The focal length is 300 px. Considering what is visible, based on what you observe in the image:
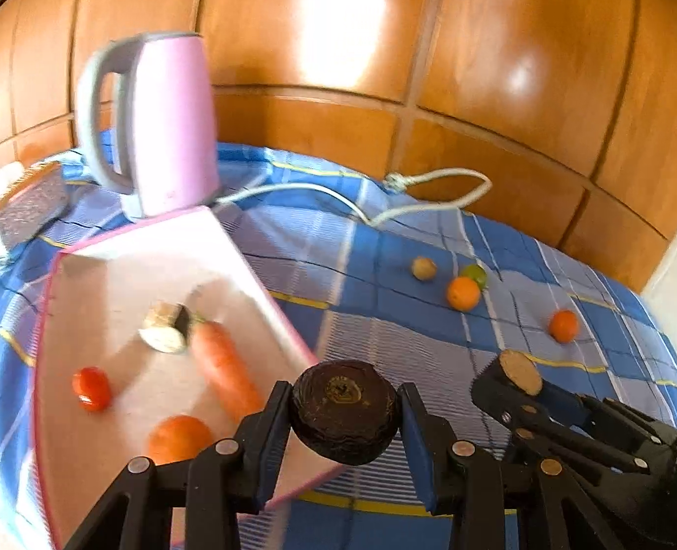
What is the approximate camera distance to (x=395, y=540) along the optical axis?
11.5 centimetres

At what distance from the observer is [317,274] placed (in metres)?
0.291

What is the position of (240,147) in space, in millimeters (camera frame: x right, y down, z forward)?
(-166, -220, 465)

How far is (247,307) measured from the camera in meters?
0.239

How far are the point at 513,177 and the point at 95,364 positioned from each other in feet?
2.049

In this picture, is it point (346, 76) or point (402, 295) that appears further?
point (346, 76)

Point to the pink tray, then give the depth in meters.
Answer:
[114, 287], 0.232 meters

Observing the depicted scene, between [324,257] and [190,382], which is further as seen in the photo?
[324,257]

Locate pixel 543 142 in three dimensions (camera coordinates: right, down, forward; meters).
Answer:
(0.358, -0.248, 0.411)

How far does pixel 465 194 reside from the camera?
1.622ft

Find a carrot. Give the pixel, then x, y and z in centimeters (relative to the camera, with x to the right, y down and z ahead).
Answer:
(225, 373), at (-6.6, 5.6, 16.0)

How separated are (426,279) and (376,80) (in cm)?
33.3

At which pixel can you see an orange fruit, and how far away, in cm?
(178, 437), 11.6 cm

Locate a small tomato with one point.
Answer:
[92,385]

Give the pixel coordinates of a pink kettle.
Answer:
[159, 124]

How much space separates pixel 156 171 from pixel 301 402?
1.059ft

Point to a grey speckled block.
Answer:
[30,203]

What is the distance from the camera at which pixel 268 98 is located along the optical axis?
1.451ft

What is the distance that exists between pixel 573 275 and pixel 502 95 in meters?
0.337

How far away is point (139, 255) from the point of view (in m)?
0.273

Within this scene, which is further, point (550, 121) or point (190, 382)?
point (550, 121)

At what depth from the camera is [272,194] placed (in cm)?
42.1

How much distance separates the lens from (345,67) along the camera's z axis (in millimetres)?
403
